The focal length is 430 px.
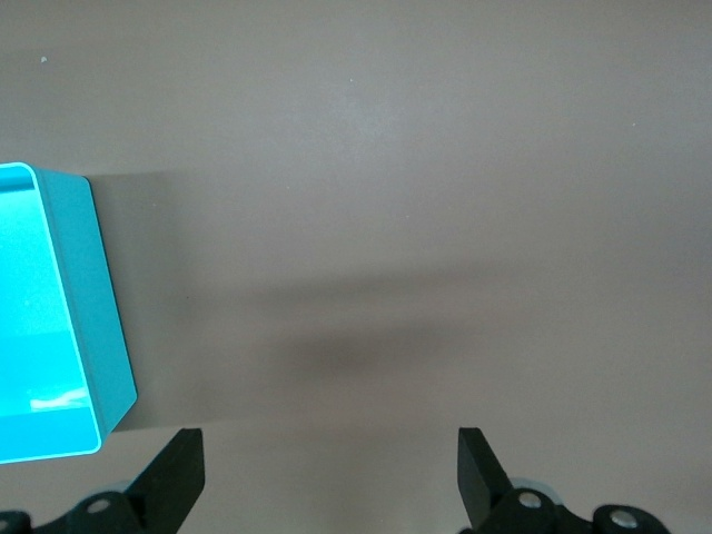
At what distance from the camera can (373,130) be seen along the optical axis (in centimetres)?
51.2

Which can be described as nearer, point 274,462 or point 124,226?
point 124,226

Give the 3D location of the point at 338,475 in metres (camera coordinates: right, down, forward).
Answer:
(-0.029, 0.287, 0.604)

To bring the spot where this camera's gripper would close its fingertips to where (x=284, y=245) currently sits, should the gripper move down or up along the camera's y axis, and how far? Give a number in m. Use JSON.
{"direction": "up", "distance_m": 0.095}

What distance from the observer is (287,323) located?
1.836 ft

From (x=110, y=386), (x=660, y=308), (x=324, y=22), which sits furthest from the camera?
(x=660, y=308)

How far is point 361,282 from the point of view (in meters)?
0.55

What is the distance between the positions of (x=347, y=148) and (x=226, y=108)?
150mm

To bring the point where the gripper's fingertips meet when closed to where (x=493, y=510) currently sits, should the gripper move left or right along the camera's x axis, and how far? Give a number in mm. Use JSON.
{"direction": "right", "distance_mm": 44}

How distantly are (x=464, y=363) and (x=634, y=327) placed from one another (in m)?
0.23

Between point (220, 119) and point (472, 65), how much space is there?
0.30 m

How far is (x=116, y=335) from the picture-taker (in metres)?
0.55

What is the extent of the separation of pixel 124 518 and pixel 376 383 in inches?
19.38

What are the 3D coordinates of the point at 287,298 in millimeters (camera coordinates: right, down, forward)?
(-92, 34, 553)

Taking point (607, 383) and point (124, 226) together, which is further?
point (607, 383)

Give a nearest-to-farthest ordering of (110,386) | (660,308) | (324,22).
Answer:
(324,22) → (110,386) → (660,308)

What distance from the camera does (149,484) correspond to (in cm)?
11.5

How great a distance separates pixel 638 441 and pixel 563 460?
0.346 ft

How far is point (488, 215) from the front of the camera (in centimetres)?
53.2

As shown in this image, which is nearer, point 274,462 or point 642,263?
point 642,263

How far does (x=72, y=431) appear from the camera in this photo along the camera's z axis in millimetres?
527

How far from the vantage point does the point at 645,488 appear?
1.997ft

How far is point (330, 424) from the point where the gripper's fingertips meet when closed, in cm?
45.0

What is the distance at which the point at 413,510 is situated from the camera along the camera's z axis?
2.019 ft

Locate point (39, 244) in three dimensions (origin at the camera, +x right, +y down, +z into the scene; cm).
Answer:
(-40.4, -3.5, 53.9)

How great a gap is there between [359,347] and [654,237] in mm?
398

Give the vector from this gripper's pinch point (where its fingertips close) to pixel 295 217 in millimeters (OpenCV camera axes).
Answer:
(-69, -129, 368)
